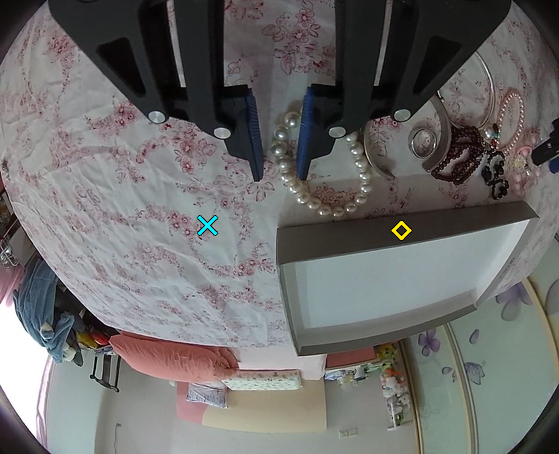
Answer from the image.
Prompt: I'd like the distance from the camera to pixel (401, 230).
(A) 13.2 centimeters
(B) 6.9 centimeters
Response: (A)

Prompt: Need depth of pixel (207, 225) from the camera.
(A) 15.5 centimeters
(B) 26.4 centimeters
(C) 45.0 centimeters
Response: (A)

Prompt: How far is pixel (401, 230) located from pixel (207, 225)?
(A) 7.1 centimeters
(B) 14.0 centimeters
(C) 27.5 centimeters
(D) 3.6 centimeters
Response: (B)

